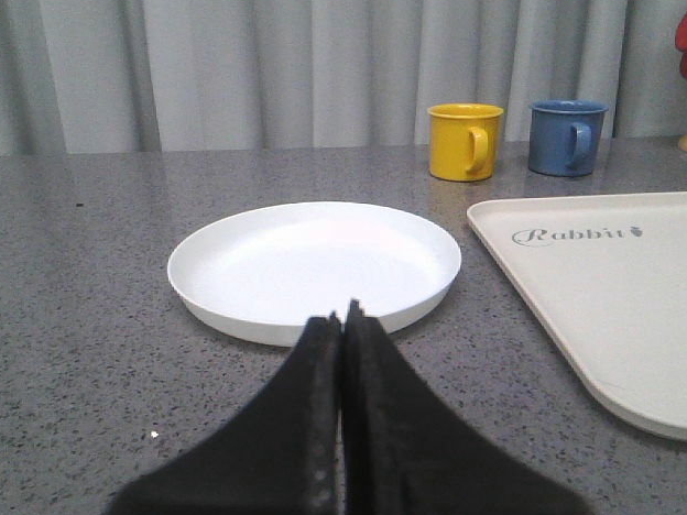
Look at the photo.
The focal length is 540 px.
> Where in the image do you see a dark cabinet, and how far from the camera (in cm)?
not in the image
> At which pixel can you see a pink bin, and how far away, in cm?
pink bin not visible
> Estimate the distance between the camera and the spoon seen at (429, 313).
spoon not visible
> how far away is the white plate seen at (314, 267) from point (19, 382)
about 18.4 centimetres
